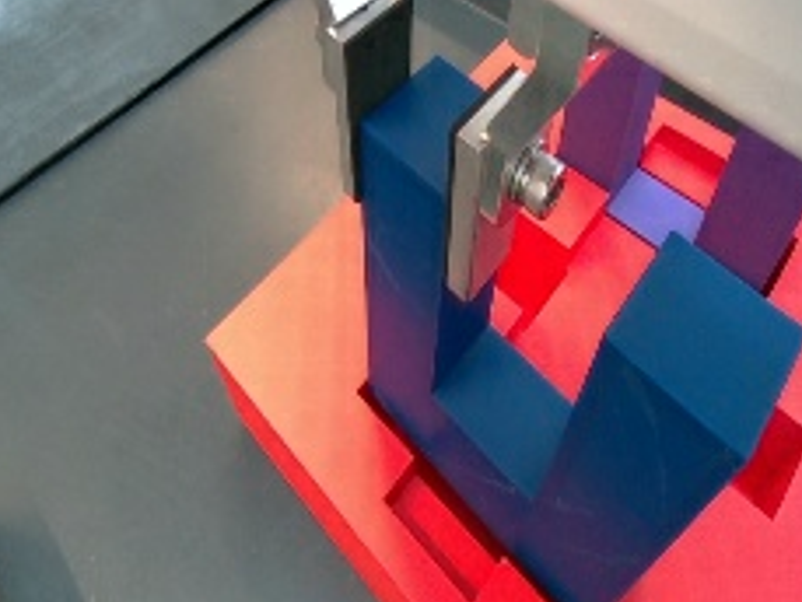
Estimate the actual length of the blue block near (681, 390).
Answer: 3.8 inches
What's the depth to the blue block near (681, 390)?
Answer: 4.2 inches
